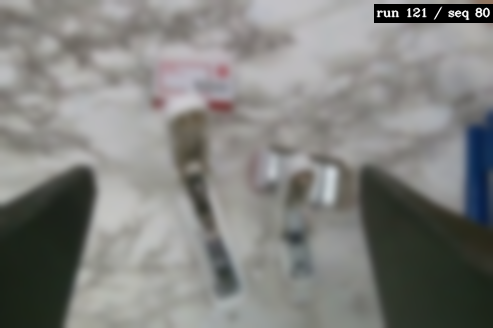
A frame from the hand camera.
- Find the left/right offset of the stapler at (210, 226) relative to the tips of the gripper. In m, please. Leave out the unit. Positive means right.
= -0.020
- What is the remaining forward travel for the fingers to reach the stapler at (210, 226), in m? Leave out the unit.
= 0.085
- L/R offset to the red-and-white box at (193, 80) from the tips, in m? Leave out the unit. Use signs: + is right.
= -0.037
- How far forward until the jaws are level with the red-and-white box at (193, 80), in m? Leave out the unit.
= 0.200
